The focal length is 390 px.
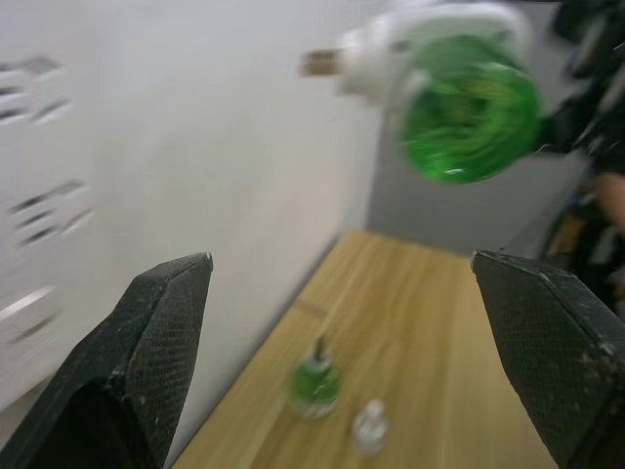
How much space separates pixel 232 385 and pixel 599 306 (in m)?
0.344

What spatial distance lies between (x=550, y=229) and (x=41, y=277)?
0.882 metres

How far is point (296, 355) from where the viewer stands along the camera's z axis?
0.397 m

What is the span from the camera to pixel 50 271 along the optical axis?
0.494 ft

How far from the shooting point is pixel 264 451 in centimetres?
30.6

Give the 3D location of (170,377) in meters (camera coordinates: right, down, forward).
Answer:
(-0.026, 0.027, 0.072)

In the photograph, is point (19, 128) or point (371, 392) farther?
point (371, 392)

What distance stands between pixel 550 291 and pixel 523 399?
2.3 cm

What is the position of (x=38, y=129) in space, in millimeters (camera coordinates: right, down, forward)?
(-103, -39, 145)

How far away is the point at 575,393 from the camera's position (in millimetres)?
64

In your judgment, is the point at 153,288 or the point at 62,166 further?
the point at 62,166

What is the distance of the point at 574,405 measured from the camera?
0.064 m

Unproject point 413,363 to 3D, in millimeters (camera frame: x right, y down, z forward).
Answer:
(104, 135, 396)

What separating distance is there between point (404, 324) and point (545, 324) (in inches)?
15.41

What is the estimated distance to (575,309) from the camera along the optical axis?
6.7 cm

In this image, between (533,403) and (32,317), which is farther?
(32,317)

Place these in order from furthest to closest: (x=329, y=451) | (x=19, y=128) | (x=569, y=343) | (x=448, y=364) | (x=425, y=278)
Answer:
(x=425, y=278), (x=448, y=364), (x=329, y=451), (x=19, y=128), (x=569, y=343)

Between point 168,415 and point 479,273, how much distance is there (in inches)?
3.11

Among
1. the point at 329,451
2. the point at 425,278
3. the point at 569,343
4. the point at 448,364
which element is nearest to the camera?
the point at 569,343

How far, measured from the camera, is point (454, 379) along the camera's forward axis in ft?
1.250

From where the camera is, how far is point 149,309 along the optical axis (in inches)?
2.67

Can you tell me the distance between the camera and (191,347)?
8.4 cm

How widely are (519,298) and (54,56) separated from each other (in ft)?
0.584
